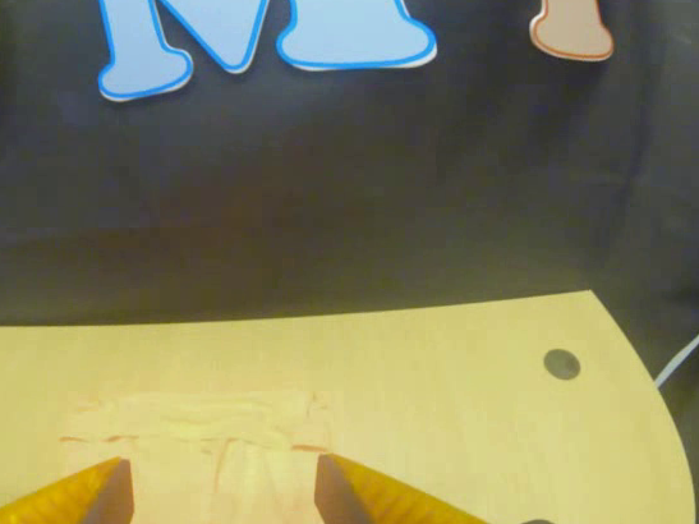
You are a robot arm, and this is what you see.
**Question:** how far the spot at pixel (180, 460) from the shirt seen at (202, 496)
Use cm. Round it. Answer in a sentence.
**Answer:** It comes to 6 cm.

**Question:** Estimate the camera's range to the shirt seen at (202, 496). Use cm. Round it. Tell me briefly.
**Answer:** 36 cm, roughly.

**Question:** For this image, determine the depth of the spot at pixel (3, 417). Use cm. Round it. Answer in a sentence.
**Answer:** Its depth is about 41 cm.

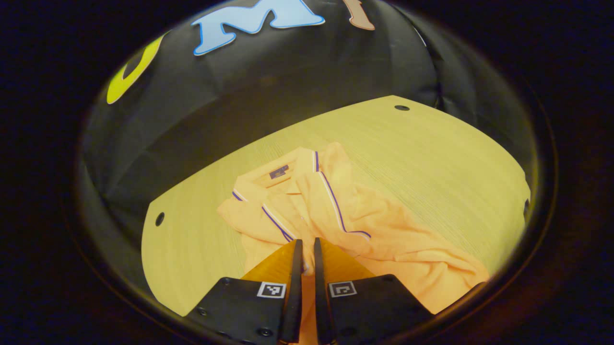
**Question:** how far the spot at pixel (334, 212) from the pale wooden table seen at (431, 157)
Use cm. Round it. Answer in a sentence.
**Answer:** It comes to 24 cm.

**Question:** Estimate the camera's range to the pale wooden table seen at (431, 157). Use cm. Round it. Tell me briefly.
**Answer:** 23 cm, roughly.

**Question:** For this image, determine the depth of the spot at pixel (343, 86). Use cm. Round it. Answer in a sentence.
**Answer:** Its depth is about 46 cm.

